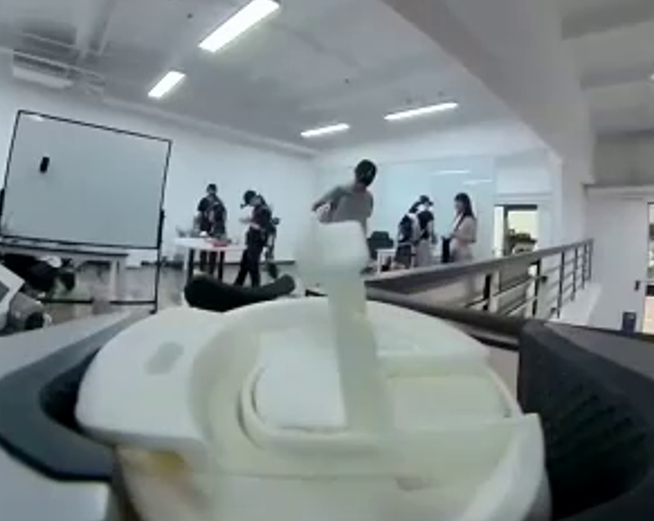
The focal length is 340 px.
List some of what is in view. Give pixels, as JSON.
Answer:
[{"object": "lid", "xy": [315, 430]}]

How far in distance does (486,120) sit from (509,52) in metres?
3.580

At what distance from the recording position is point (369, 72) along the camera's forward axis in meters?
4.871

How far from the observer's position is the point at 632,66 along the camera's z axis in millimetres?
3272

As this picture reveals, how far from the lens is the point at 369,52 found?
422.5 cm

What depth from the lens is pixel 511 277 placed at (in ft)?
7.782

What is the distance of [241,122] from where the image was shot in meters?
5.996

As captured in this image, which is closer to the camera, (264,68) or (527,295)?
(527,295)

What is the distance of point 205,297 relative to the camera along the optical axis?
0.963 metres

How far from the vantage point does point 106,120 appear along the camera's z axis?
15.725 feet

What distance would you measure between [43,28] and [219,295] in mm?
5338

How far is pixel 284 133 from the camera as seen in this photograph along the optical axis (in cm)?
642.9

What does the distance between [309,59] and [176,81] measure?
6.733ft

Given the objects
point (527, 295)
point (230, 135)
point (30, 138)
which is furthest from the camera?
point (230, 135)

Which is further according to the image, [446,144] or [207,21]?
[446,144]

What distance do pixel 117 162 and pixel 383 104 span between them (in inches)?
189.55

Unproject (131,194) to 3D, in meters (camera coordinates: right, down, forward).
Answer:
(-1.549, -0.455, 2.437)

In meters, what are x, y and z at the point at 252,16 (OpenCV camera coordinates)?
(-0.645, -1.975, 2.270)
